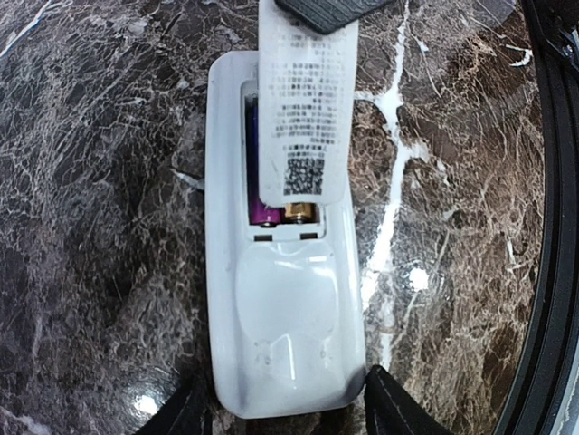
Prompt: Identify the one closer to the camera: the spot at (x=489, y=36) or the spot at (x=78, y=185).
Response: the spot at (x=78, y=185)

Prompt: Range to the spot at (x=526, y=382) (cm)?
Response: approximately 11 cm

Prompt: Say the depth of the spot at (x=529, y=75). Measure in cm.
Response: approximately 16 cm

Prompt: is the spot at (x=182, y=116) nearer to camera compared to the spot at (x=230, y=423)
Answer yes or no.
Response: no

